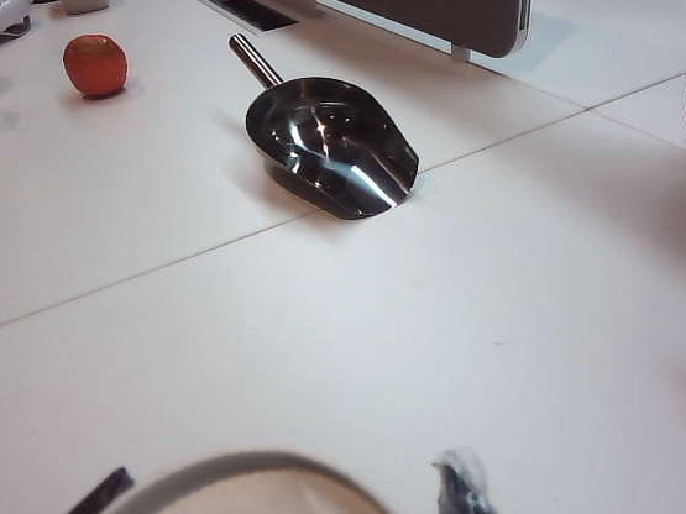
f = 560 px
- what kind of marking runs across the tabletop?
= thin dark seam lines run across the plain white surface.
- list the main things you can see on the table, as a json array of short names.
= ["metal scoop", "round orange-red fruit", "dark flat panel with a silver edge", "round-rimmed object at the bottom edge"]
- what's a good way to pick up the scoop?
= grip it by its handle
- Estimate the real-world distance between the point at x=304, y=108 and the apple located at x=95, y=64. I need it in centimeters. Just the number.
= 29.5
